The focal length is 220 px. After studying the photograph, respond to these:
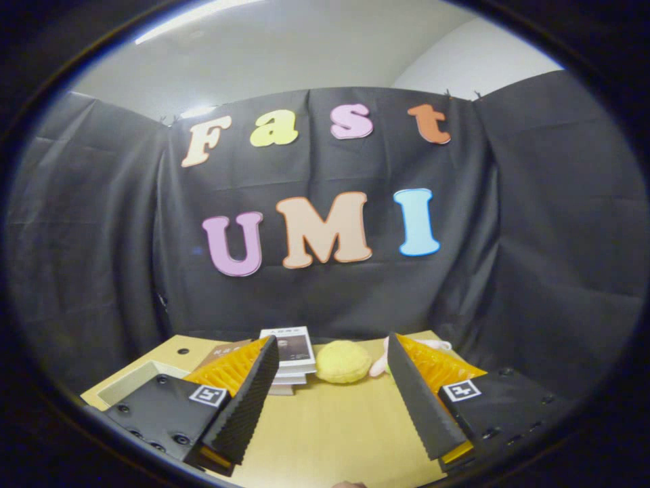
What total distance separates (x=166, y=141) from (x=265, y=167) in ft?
2.382

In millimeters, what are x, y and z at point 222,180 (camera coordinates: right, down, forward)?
(-486, -346, 934)

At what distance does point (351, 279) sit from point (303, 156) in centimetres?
63.9

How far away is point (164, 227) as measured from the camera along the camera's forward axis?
920 mm

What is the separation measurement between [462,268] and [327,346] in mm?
697

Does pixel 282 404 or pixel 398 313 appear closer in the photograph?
pixel 282 404

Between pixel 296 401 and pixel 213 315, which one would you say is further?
pixel 213 315

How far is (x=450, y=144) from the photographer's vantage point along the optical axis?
854 mm

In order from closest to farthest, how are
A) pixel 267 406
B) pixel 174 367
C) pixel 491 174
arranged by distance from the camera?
pixel 267 406
pixel 174 367
pixel 491 174

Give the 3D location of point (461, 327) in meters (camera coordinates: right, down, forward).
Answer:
(0.640, 0.447, 0.832)

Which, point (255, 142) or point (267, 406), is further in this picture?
point (255, 142)

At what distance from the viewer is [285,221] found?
3.016 ft

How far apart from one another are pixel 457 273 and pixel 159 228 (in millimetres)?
1461

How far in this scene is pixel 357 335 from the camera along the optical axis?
875 mm

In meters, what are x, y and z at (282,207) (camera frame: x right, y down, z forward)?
(-0.182, -0.180, 0.917)

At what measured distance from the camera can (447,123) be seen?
85.0cm

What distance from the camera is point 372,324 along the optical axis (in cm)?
87.1

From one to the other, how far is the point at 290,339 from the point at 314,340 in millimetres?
284

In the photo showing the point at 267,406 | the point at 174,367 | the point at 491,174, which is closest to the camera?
the point at 267,406

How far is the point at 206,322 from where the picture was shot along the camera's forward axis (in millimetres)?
933

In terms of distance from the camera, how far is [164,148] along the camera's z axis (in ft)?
2.981

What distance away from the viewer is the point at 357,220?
89.6 cm

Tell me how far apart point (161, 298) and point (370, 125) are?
1.437 meters
